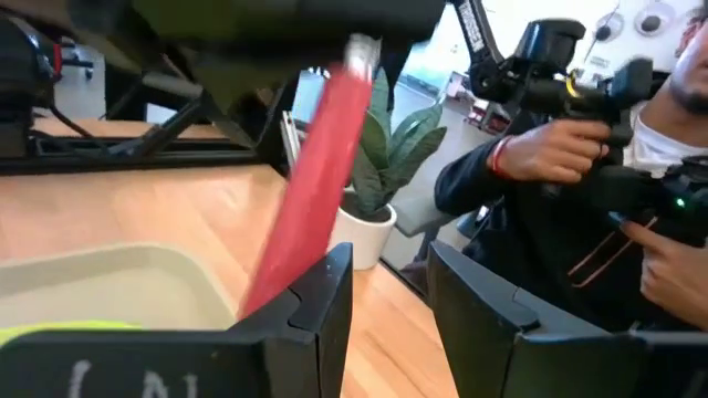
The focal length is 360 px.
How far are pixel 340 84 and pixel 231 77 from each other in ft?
0.14

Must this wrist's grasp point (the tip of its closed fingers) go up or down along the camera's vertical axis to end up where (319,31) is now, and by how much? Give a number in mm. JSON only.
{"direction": "up", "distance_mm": 70}

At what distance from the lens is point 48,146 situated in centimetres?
45.5

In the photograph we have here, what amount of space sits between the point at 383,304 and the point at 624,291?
0.44m

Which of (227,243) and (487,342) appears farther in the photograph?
(227,243)

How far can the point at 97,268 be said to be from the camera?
1.090ft

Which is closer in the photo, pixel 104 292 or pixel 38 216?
pixel 104 292

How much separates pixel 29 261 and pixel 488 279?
14.70 inches

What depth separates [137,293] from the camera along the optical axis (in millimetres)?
341

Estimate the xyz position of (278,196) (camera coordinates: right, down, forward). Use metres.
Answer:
(-0.133, -0.011, 0.604)

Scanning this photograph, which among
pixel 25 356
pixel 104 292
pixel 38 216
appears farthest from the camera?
pixel 38 216

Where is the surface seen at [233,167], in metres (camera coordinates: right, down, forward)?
(-0.221, -0.063, 0.643)

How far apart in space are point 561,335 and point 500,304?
0.01m

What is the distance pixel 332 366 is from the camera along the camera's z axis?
0.250ft

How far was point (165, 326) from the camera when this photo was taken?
0.32 m

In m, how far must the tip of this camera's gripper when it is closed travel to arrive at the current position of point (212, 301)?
0.28

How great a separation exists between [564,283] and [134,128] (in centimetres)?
80.4

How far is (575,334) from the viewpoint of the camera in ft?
0.18

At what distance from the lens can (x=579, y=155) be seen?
42.2 cm

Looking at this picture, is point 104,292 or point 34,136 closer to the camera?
point 104,292

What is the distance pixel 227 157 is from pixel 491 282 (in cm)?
61.5

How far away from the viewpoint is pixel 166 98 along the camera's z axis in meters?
0.68

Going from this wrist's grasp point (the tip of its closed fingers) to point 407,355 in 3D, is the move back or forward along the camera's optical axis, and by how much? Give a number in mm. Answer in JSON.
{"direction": "forward", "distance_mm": 275}

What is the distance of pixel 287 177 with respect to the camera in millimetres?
675

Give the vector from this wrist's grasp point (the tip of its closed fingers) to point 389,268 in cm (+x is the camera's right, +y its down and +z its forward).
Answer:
(3.8, 7.7, 41.6)

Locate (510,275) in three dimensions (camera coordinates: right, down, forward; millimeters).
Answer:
(296, 141, 687)

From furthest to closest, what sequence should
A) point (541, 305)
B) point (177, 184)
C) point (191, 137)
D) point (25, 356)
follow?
point (191, 137)
point (177, 184)
point (541, 305)
point (25, 356)
